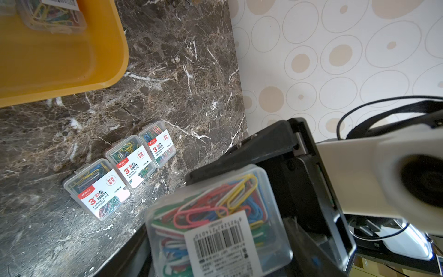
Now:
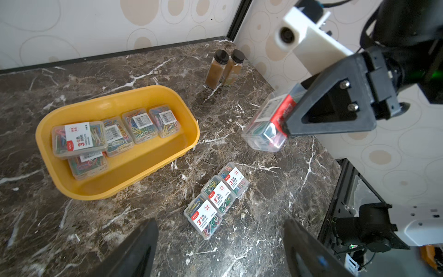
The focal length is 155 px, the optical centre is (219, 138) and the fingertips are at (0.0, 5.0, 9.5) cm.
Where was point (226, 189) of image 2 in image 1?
[146, 157]
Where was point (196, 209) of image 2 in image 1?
[90, 181]
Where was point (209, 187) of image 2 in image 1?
[122, 151]
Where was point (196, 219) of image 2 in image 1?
[88, 197]
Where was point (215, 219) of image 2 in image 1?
[119, 196]
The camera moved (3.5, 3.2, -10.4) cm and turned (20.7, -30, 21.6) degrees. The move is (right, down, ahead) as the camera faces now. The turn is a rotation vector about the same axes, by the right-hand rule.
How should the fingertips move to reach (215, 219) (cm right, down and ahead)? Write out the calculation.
Same point in image 1: (119, 196)
Lens distortion: small
Without the rotation = (119, 196) rotated by (-20.7, 30, -21.6) degrees = (239, 280)
Shift in y = 280 - 219 = 61 px
Pixels from centre = 280 - 138 = 142 px
Depth = (focal length * move down - pixels from centre * move ahead) / shift = (155 * 3.2 - 142 * (-10.4)) / 61 = (496 - (-1476.8)) / 61 = 1972.8 / 61 = 32.3 cm
Right of the camera ≈ -0.8 cm
Down from the camera ≈ 15.9 cm
Offset = (right, down, depth) - fingertips = (-0.8, 15.9, 32.3) - (0.0, 5.0, 9.5) = (-0.8, 10.9, 22.8) cm
Between the fingers? no
